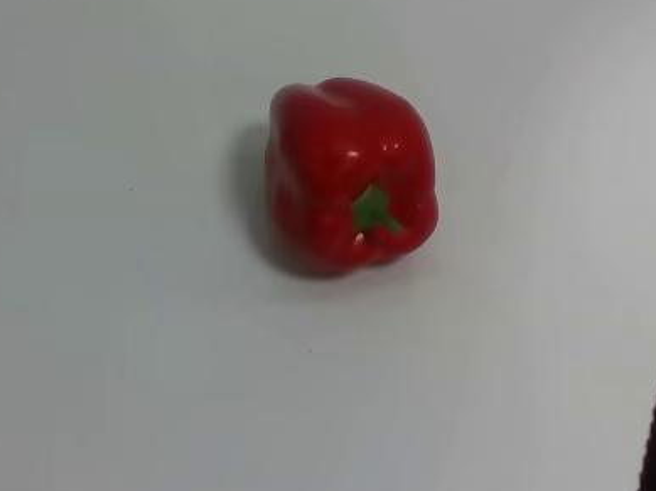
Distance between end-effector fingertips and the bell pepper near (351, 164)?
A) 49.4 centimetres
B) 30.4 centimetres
B)
